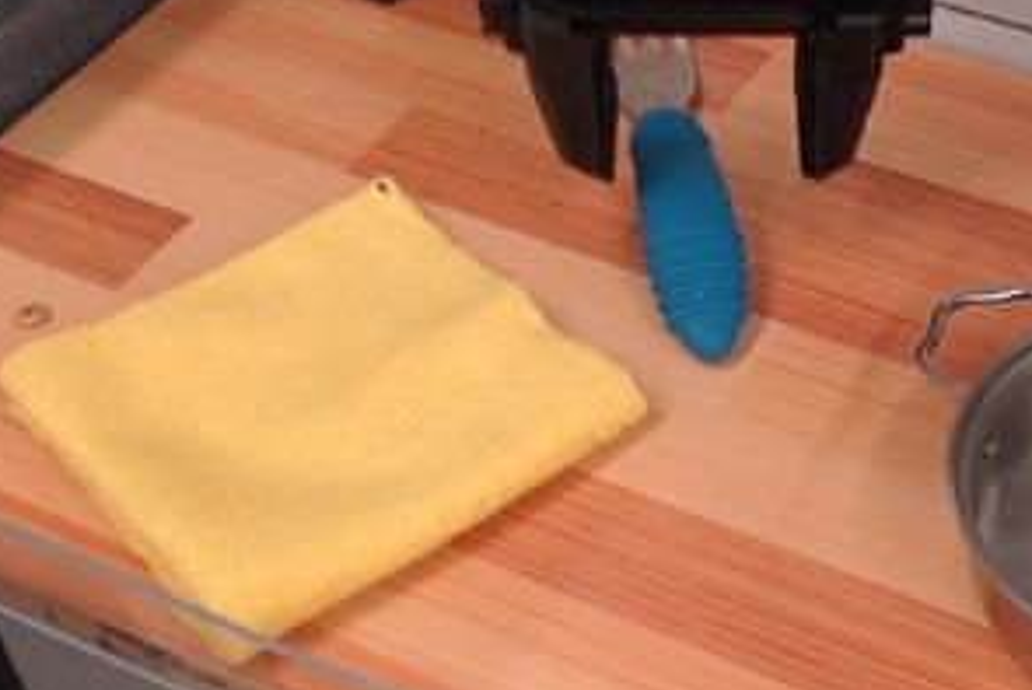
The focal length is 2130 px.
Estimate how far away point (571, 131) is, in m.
0.487
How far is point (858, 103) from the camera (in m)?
0.483
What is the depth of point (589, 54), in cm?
46.8
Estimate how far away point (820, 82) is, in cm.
47.7
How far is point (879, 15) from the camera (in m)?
0.465
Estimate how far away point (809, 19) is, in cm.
47.5
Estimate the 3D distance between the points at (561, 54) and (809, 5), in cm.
5.6
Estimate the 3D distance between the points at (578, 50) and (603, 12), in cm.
1.1
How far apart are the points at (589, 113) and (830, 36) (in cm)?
5.9
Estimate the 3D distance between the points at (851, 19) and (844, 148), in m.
0.039
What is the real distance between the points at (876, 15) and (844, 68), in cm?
1.5
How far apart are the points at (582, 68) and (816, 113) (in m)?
0.054
